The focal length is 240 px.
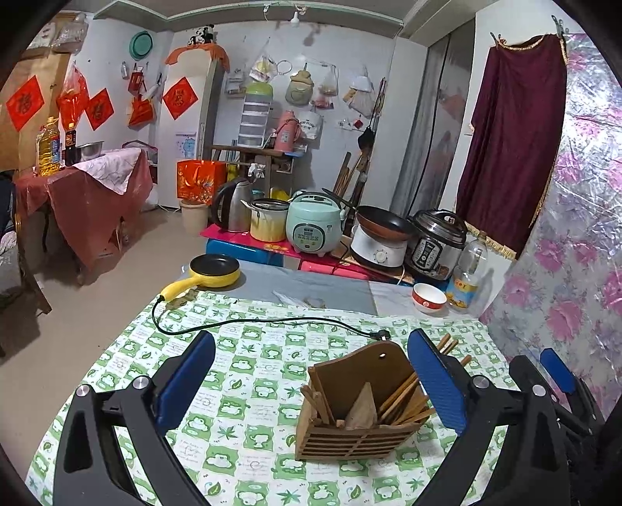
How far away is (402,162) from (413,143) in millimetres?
228

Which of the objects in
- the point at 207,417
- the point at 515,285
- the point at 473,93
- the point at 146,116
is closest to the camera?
the point at 207,417

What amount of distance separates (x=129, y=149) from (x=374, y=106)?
6.917ft

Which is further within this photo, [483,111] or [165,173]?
[165,173]

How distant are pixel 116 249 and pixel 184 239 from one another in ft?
1.990

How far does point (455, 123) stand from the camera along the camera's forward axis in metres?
1.737

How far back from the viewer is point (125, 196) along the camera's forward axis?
122.4 cm

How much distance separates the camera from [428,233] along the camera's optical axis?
2.787 feet

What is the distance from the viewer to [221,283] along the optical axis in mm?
616

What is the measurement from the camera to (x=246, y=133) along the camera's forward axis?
1.769 metres

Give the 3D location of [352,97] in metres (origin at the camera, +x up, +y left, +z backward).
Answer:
(1.587, -0.378, -1.827)

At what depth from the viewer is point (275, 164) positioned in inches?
76.46

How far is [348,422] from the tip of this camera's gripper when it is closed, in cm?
24.4

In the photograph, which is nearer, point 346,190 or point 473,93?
point 473,93

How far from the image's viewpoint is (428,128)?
5.796ft

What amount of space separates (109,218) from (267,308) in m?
1.410

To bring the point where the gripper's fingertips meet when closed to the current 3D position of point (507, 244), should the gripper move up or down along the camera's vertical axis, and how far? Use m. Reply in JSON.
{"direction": "up", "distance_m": 0.104}

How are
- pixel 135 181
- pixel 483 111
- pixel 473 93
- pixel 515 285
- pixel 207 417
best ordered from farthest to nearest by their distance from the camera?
pixel 135 181, pixel 473 93, pixel 483 111, pixel 515 285, pixel 207 417

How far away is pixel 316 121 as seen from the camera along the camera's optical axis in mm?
1945

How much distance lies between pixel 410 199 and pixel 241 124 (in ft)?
5.517

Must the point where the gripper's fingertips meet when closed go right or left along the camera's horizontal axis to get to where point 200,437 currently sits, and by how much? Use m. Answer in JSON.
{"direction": "left", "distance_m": 0.160}

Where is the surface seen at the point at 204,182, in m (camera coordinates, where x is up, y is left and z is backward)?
(0.653, 0.847, -1.670)

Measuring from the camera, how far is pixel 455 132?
178.2 centimetres

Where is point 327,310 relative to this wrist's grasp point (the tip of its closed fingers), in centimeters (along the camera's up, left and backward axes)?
(-8.3, -4.0, -48.8)

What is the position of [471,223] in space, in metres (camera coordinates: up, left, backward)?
(0.187, -0.708, -0.881)

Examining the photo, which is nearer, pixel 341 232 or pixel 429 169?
pixel 341 232

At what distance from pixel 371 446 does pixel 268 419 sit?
16.1 centimetres
